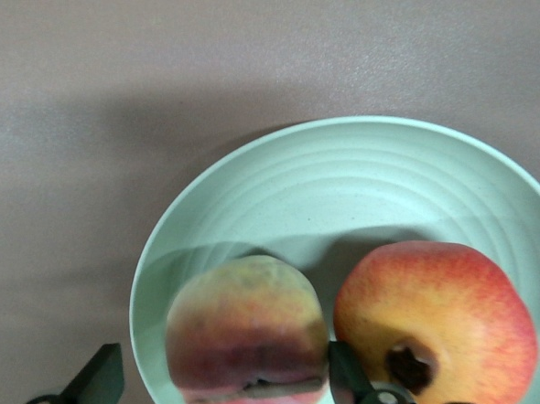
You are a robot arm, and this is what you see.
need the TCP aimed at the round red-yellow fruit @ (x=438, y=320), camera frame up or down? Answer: Up
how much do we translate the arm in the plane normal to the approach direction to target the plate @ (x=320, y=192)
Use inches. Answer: Right: 1.8 in; up: 2.8 in
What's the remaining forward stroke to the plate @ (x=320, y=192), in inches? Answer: About 0.9 in
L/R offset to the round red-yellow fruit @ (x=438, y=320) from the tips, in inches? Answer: Right: 3.1 in
